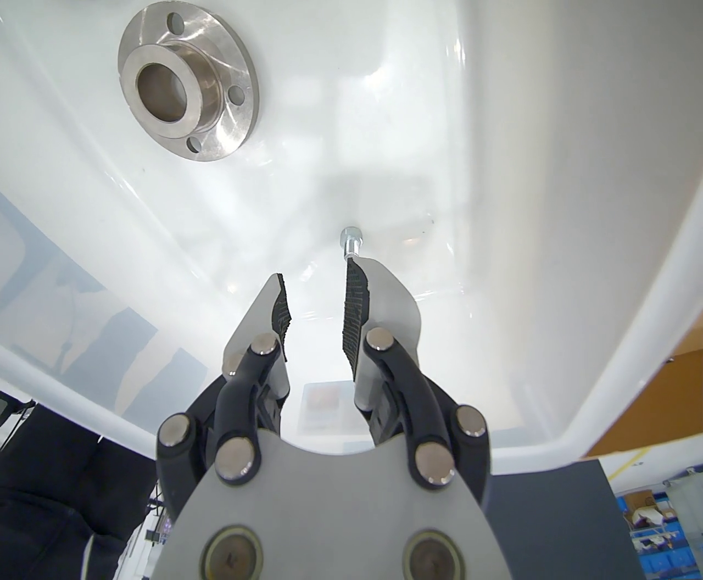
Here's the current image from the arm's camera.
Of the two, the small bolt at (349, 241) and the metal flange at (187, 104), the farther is the small bolt.
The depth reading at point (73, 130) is 4.7 inches.
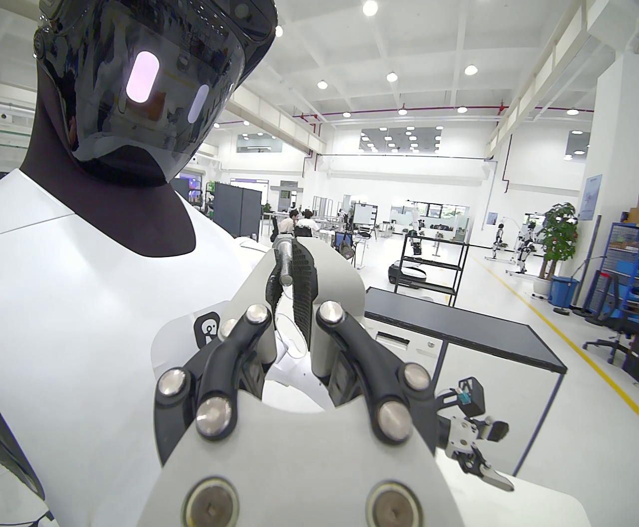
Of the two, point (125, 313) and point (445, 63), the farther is point (445, 63).
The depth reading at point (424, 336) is 35.1 inches.
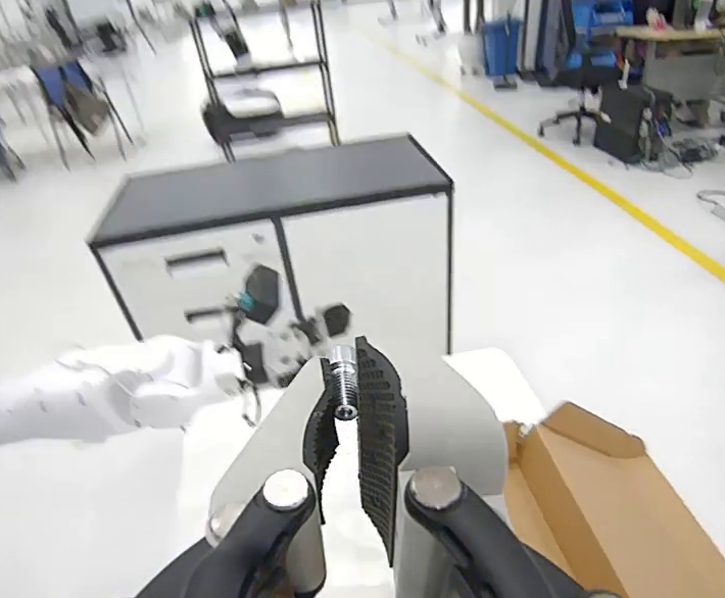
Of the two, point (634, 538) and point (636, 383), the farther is point (636, 383).
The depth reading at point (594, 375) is 69.1 inches.
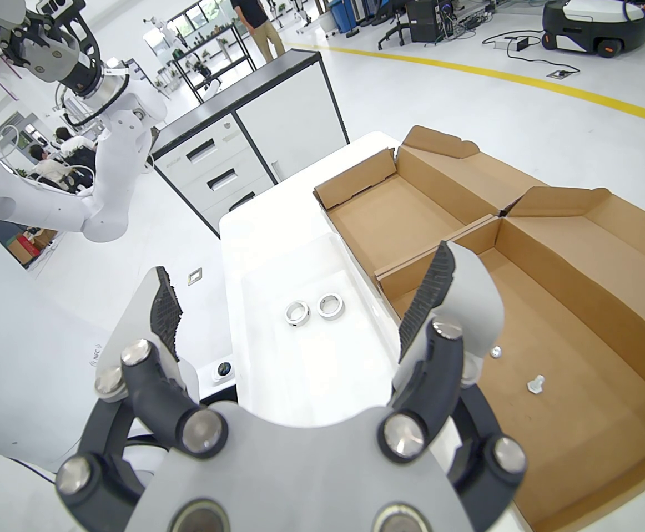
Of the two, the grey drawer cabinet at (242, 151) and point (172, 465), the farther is the grey drawer cabinet at (242, 151).
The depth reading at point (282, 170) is 43.9 inches.
